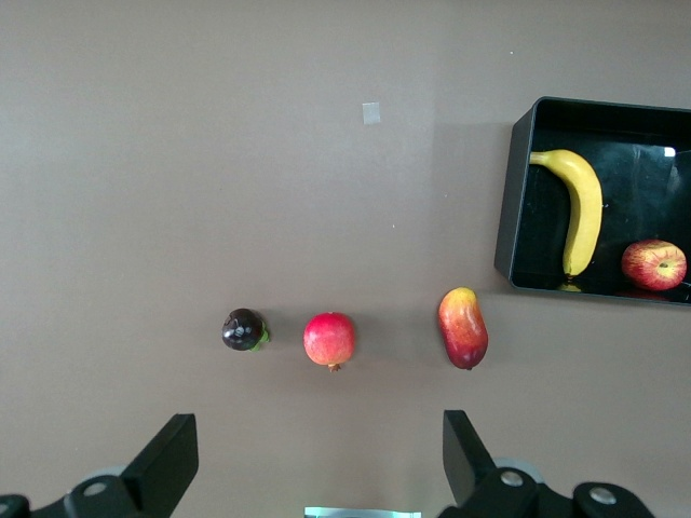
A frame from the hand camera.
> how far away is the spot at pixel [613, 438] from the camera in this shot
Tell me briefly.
The spot at pixel [613, 438] sits about 66.5 cm away.
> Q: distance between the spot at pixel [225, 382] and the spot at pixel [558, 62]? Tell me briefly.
Around 69.8 cm, point to point.
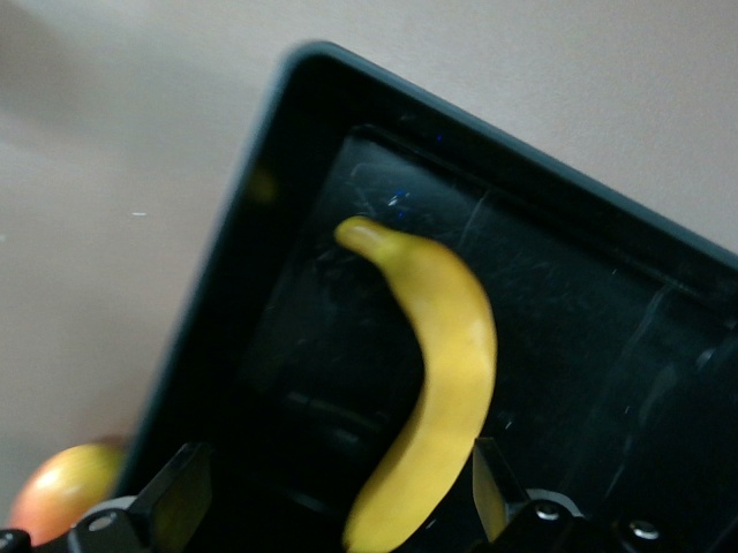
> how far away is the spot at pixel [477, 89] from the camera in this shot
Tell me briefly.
The spot at pixel [477, 89] sits about 21.8 cm away.
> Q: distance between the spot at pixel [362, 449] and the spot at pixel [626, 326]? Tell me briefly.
Around 16.6 cm, point to point.
